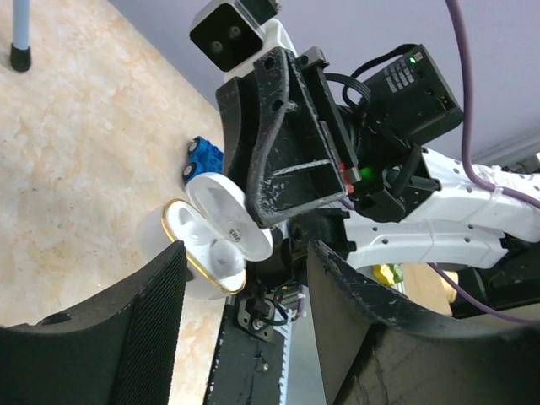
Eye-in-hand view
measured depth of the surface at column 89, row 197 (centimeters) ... 37.3
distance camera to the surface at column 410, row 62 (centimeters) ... 27.1
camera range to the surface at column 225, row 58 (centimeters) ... 26.0
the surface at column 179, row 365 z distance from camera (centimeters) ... 38.0
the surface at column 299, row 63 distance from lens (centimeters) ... 23.2
